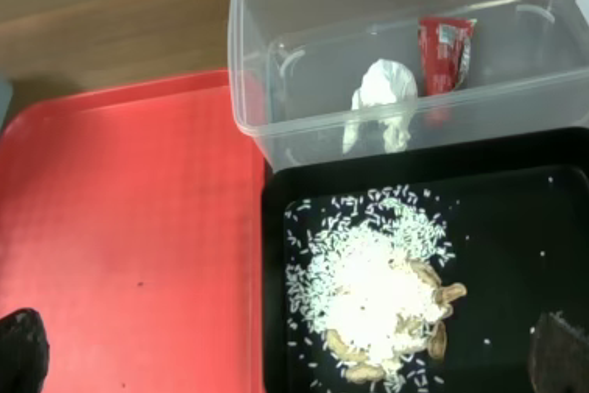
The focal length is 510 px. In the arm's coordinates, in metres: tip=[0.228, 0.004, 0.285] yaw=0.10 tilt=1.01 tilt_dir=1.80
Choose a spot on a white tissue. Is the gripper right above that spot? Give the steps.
White tissue: at (388, 88)
Spot straight below the gripper: below the picture
Error right in the picture ≈ 0.034 m
Error up in the picture ≈ 0.255 m
Picture right, in the arm's axes = (cos(yaw), sin(yaw)) = (cos(0.10), sin(0.10)) = (0.995, 0.100)
Picture up, in the arm's axes = (-sin(yaw), cos(yaw)) = (-0.100, 0.995)
Move = error right * picture right + error up * picture up = 0.034 * (0.995, 0.100) + 0.255 * (-0.100, 0.995) = (0.008, 0.257) m
New position = tip + move = (0.228, 0.004) + (0.008, 0.257) = (0.236, 0.261) m
Distance to move = sqrt(0.008^2 + 0.257^2) = 0.257 m
Lined up (within 0.02 m)? 0.257 >= 0.02, so no
